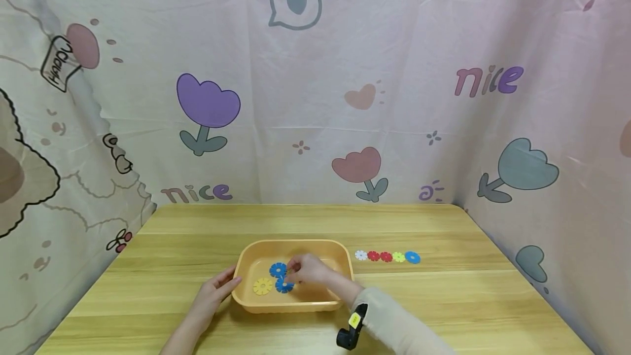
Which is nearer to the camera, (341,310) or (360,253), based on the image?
(341,310)

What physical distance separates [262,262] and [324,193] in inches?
11.73

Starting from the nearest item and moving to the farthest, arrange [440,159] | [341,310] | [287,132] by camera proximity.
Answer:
[341,310] < [287,132] < [440,159]

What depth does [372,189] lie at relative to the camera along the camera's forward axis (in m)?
0.753

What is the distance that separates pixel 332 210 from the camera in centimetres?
74.2

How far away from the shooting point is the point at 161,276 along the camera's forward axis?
1.601ft

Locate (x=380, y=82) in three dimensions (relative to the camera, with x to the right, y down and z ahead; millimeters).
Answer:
(144, -256, 562)

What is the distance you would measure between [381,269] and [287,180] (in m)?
0.381

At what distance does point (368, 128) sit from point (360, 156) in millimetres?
97

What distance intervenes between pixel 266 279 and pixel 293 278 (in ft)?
0.264

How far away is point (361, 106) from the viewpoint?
59.1 centimetres

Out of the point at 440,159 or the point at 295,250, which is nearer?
the point at 295,250

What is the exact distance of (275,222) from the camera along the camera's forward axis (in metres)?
0.678

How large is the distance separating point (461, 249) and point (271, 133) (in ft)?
2.078

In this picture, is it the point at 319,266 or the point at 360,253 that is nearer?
the point at 319,266

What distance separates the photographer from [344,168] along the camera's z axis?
69.6 centimetres

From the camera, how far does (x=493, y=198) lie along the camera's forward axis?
0.666m

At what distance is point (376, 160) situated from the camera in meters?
0.691

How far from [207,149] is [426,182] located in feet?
2.236

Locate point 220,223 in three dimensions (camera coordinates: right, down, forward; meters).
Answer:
(-0.290, 0.150, 0.658)

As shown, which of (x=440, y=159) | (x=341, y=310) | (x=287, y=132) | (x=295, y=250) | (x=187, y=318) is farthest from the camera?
(x=440, y=159)

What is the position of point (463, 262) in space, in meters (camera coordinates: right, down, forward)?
(0.373, 0.252, 0.600)

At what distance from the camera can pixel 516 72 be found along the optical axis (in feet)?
1.929
